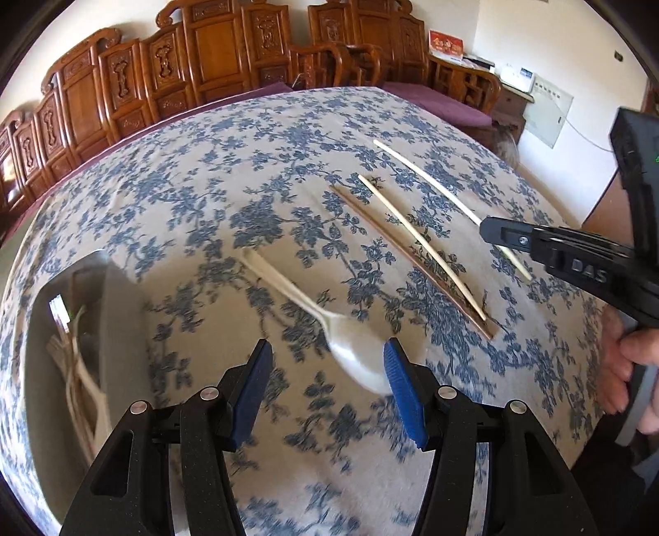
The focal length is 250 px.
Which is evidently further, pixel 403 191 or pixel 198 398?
pixel 403 191

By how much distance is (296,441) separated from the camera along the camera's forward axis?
0.415ft

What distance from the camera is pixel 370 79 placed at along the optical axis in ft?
2.031

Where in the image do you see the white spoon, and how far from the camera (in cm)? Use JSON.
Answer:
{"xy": [354, 363], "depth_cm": 14.3}

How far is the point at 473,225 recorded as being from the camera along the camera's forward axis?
0.231m

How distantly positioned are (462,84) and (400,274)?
1368mm

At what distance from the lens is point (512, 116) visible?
980mm

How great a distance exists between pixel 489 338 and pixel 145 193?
1.374ft

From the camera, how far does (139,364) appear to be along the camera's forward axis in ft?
0.432

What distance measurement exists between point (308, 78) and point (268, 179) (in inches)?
32.97

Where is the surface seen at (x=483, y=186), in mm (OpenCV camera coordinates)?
(208, -127, 279)

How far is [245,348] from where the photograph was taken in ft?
0.521

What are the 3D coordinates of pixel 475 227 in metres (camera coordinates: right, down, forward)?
(0.153, -0.055, 0.230)

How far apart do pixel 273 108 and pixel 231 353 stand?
47.6 centimetres

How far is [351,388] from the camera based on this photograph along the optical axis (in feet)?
0.479

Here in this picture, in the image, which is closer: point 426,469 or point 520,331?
point 426,469

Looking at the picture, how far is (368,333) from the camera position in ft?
0.501

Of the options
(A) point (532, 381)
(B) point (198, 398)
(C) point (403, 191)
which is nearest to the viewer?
(B) point (198, 398)
